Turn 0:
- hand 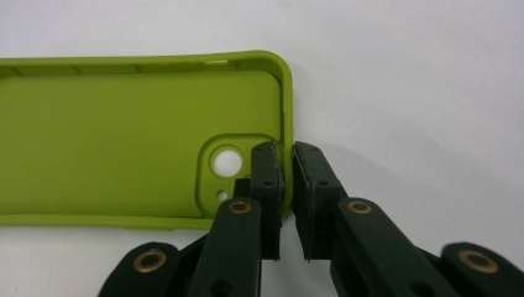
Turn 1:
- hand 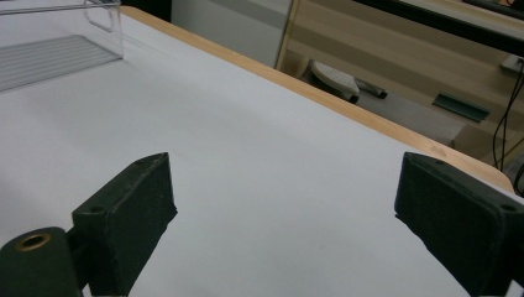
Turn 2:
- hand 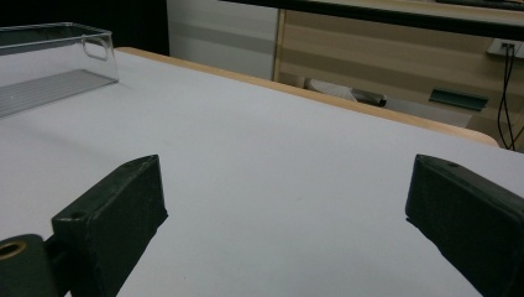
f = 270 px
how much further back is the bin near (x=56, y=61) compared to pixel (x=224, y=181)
~93 mm

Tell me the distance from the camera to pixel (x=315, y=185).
~248 mm

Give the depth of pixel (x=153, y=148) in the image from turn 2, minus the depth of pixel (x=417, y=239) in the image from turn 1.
37 mm

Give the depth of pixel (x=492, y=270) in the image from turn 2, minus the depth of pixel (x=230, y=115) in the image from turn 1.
-258 mm

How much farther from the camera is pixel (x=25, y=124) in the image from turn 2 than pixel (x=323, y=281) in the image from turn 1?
104 mm

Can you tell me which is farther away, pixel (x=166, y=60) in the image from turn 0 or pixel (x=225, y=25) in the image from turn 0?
Pixel (x=225, y=25) in the image from turn 0

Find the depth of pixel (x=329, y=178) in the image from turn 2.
~258 mm

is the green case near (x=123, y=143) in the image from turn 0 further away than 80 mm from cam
Yes

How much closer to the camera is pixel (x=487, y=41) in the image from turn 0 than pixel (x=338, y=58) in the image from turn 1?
1242 mm

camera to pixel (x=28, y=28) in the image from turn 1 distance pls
~263 mm

